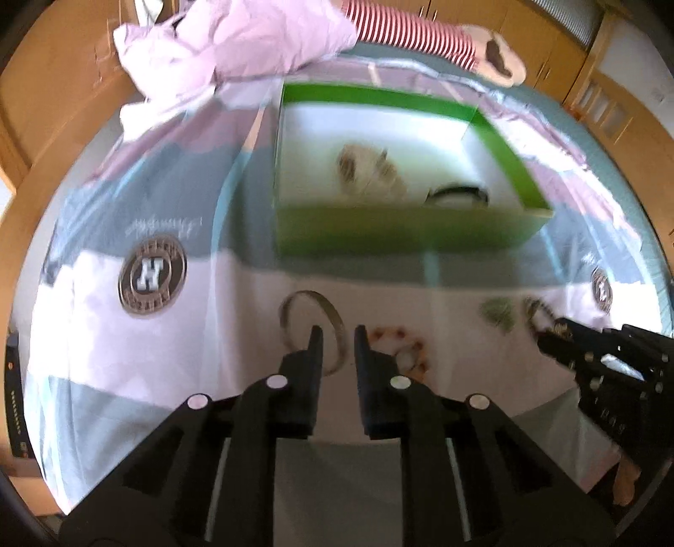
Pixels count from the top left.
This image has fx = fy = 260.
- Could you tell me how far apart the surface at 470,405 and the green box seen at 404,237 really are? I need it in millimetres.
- About 166 millimeters
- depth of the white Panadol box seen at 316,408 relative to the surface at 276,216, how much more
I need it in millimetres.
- Not in frame
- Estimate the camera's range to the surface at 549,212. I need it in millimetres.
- About 198 millimeters
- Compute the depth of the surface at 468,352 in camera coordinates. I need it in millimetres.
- About 199 millimeters
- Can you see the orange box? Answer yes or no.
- No
